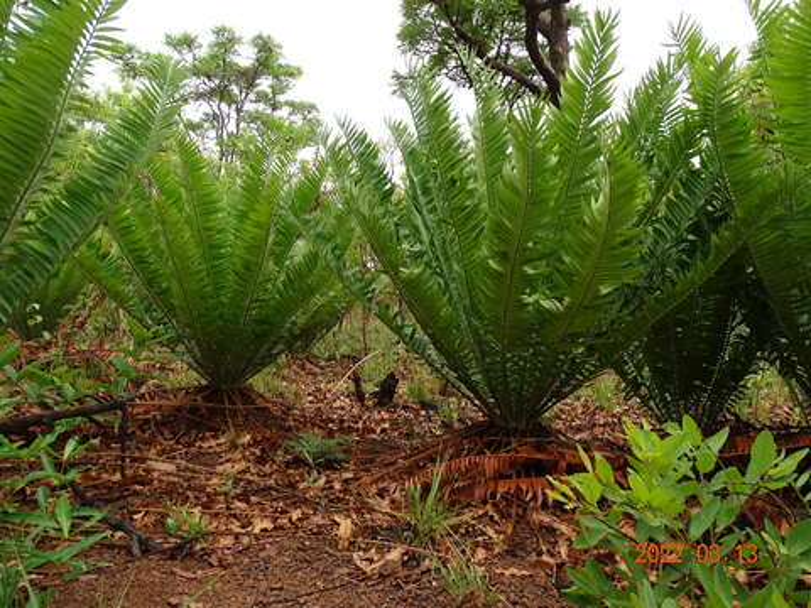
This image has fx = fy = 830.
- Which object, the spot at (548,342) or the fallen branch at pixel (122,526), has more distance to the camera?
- the spot at (548,342)
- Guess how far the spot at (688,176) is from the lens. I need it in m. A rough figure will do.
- 3.2 metres
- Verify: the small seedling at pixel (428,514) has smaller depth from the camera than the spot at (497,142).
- yep
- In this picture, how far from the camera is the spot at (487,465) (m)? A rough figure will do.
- 3.0 metres
